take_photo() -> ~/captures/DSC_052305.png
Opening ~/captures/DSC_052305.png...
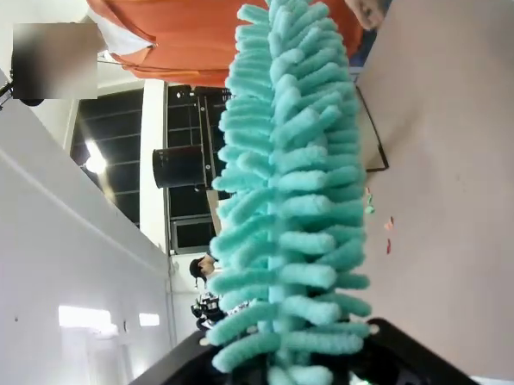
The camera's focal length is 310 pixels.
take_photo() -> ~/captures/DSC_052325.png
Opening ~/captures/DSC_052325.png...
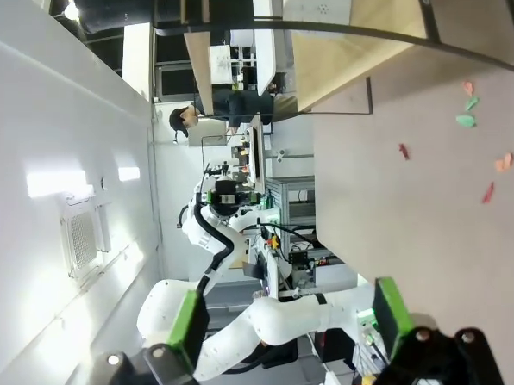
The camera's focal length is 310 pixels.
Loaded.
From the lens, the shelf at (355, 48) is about thirty-two centimetres away.
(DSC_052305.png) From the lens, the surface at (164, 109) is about five hundred ninety-four centimetres away.
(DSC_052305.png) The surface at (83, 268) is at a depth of two hundred fifty-eight centimetres.
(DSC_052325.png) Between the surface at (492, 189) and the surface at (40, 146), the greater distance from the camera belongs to the surface at (40, 146).
